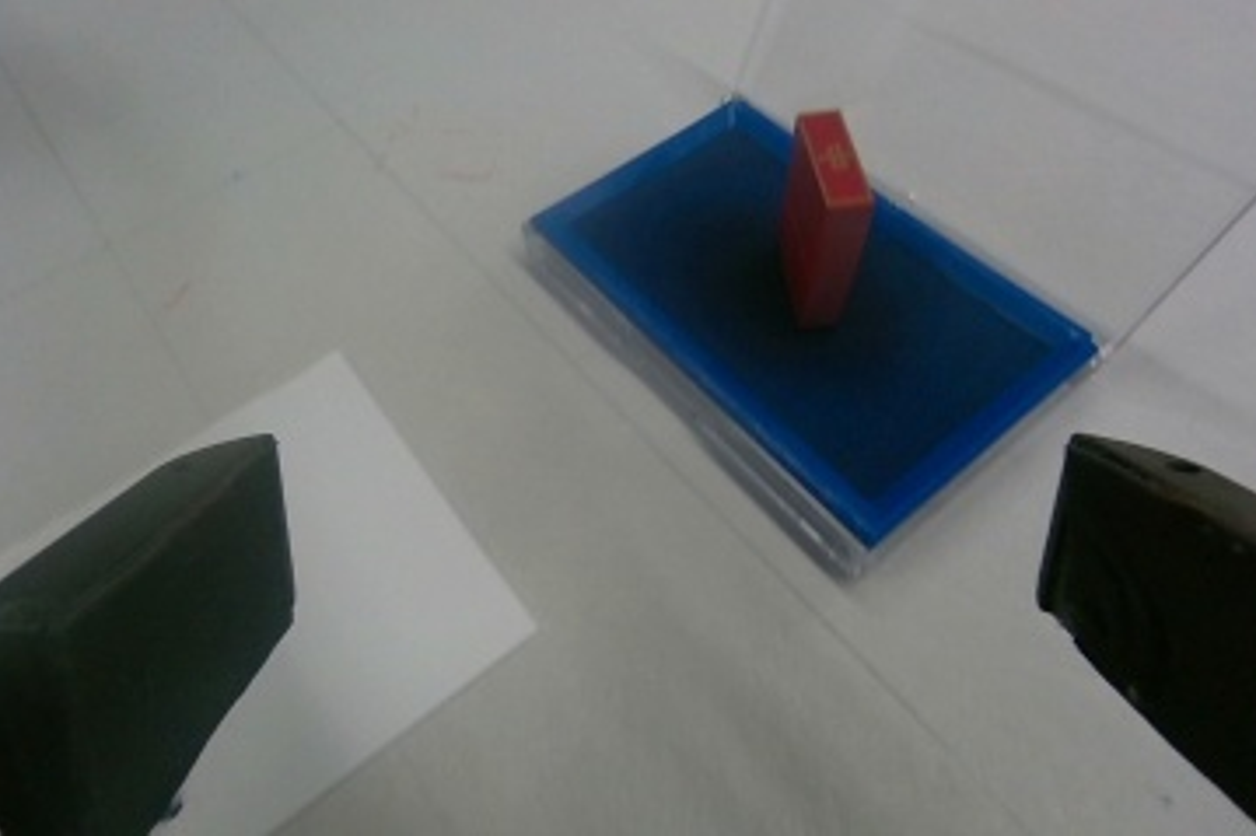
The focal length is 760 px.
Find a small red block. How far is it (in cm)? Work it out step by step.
Position in the image: (827, 197)
Opposite edges: (811, 328), (841, 116)
Apparent span = √((841 − 811)² + (328 − 116)²) = 214 px
Physical span ≈ 5.0 cm
Depth = focal length × physical span ÷ apparent span = 760 × 5.0 ÷ 214 = 17.8 cm
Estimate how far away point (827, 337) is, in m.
0.20
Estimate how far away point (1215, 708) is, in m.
0.07
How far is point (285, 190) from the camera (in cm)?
26.6
